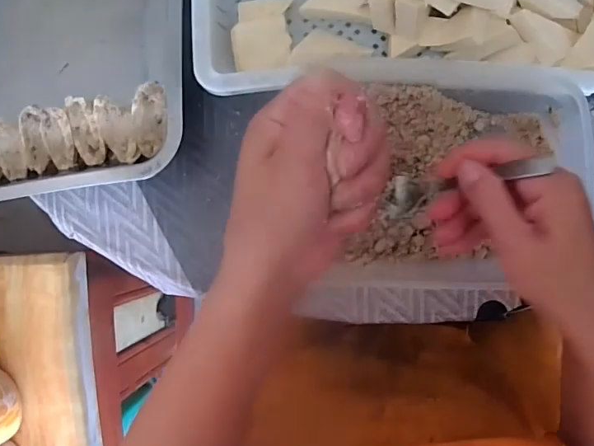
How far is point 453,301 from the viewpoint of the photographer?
39.1 centimetres

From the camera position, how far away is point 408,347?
16.28 inches

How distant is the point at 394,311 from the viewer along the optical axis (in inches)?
15.39

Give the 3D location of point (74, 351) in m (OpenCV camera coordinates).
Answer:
(-0.281, 0.150, 0.577)

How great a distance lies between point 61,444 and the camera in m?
0.57

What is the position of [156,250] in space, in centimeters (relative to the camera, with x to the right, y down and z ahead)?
(-11.7, 2.0, 41.3)

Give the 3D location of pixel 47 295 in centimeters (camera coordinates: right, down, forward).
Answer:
(-31.0, 7.6, 57.2)

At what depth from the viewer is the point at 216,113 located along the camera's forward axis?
404 mm

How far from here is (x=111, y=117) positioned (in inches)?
14.98

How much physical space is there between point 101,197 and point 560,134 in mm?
367

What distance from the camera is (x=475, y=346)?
1.342ft

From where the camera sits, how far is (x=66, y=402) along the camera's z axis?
1.874 ft

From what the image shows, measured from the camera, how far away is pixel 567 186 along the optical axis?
0.24 m
